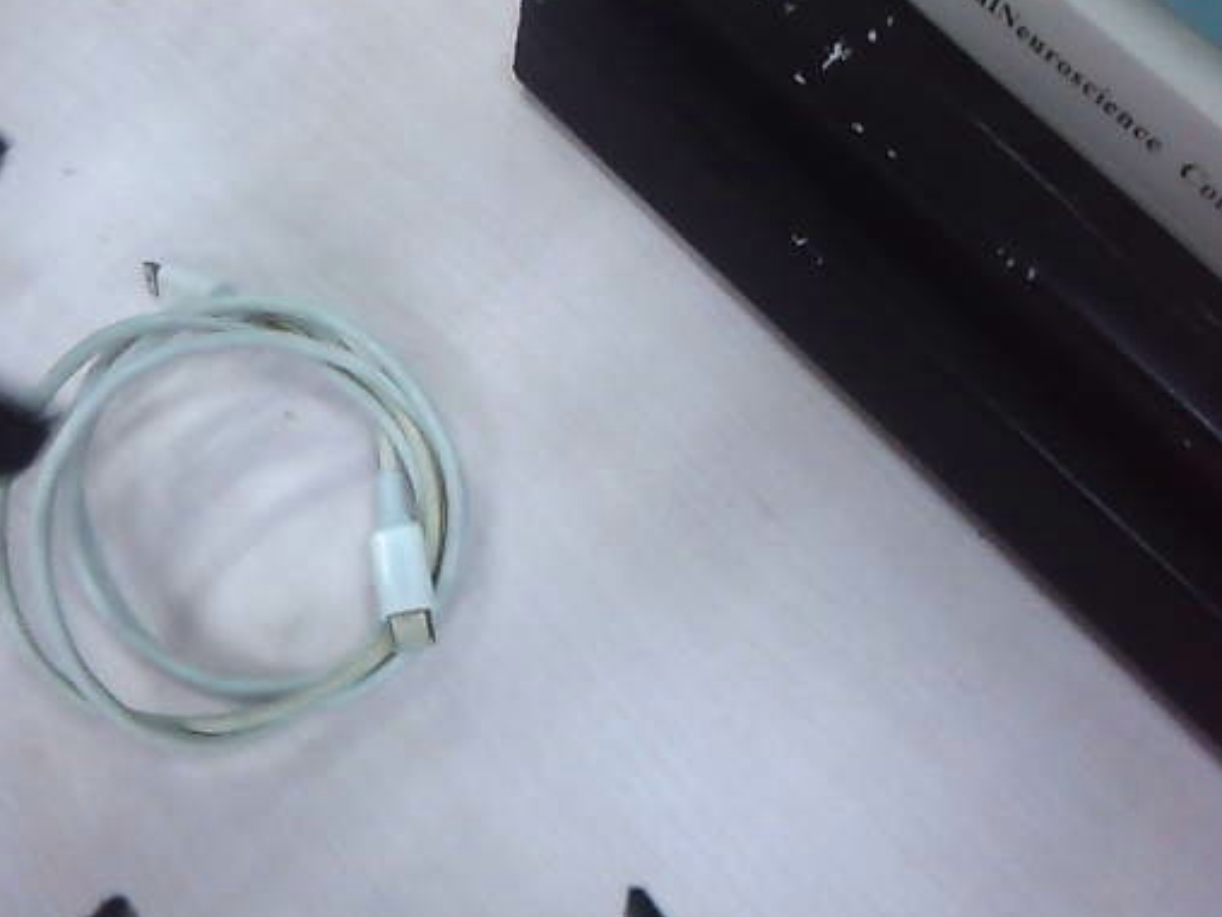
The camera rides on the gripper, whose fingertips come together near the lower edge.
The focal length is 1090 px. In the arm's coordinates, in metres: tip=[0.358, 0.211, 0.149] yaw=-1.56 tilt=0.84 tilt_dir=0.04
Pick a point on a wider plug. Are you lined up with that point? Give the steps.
Wider plug: pixel (402, 578)
Spot straight below the gripper: (469, 857)
Gap right in the picture ≈ -0.014 m
Gap up in the picture ≈ 0.051 m
Picture right, in the arm's axes = (cos(yaw), sin(yaw)) = (cos(-1.56), sin(-1.56)) = (0.011, -1.000)
Picture up, in the arm's axes = (-sin(yaw), cos(yaw)) = (1.000, 0.011)
Move = gap right * picture right + gap up * picture up = -0.014 * (0.011, -1.000) + 0.051 * (1.000, 0.011) = (0.051, 0.015) m
Target = tip + move = (0.358, 0.211) + (0.051, 0.015) = (0.409, 0.226) m
Length of the move = sqrt(0.051^2 + 0.015^2) = 0.053 m
Lined up (within 0.02 m)? 0.053 >= 0.02, so no
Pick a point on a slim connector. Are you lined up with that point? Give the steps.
Slim connector: pixel (179, 280)
Spot straight below the gripper: (469, 857)
Gap right in the picture ≈ -0.064 m
Gap up in the picture ≈ 0.114 m
Picture right, in the arm's axes = (cos(yaw), sin(yaw)) = (cos(-1.56), sin(-1.56)) = (0.011, -1.000)
Picture up, in the arm's axes = (-sin(yaw), cos(yaw)) = (1.000, 0.011)
Move = gap right * picture right + gap up * picture up = -0.064 * (0.011, -1.000) + 0.114 * (1.000, 0.011) = (0.113, 0.065) m
Target = tip + move = (0.358, 0.211) + (0.113, 0.065) = (0.471, 0.276) m
Length of the move = sqrt(0.113^2 + 0.065^2) = 0.130 m
Lined up (within 0.02 m)? 0.130 >= 0.02, so no
